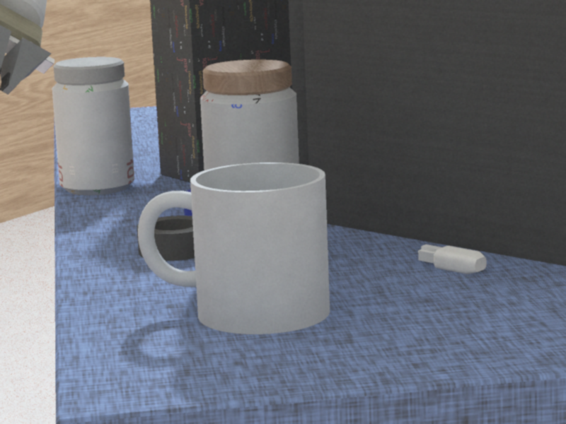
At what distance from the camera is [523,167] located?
98.8cm

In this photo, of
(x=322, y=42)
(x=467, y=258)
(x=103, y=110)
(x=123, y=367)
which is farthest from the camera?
(x=103, y=110)

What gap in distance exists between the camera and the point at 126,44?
5522 mm

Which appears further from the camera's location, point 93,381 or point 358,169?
point 358,169

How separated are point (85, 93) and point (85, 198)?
0.09 meters

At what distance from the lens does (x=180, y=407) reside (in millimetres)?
766

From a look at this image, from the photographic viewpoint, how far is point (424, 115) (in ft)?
3.39

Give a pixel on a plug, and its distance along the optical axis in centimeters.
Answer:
(453,258), 97.4 centimeters

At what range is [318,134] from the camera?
1.10 m

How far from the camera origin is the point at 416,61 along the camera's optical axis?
3.372ft

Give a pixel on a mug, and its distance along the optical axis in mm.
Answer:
[251, 246], 861 mm

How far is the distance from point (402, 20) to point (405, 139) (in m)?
0.08

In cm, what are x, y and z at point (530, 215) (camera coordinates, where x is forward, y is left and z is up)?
(99.2, -16.1, -0.3)

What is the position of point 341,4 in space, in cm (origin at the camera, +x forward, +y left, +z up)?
(106.1, -4.1, 14.5)

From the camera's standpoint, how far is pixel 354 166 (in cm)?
108.4

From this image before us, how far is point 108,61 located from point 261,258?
1.363ft

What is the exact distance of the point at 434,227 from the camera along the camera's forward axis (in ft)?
3.43

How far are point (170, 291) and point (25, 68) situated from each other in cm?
40.7

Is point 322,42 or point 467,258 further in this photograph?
point 322,42
